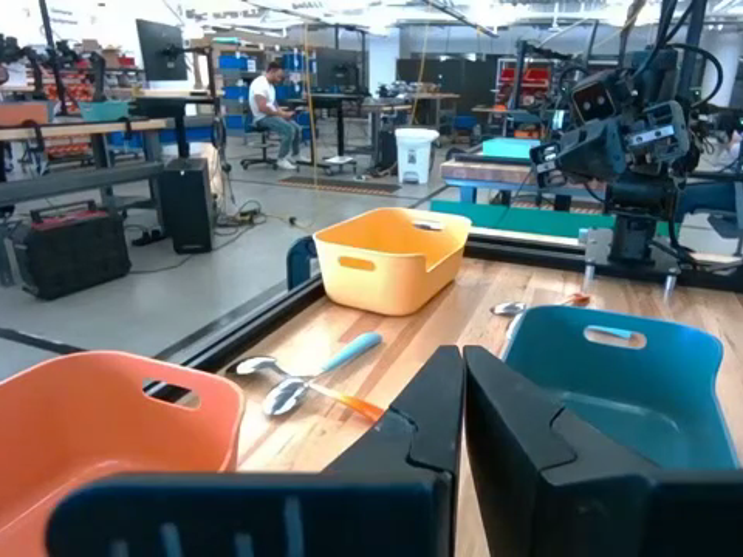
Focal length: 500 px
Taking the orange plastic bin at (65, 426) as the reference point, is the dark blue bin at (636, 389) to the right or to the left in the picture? Right
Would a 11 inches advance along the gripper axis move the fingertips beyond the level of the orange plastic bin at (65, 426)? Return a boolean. True
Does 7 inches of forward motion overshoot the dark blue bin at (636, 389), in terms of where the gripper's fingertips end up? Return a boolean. False
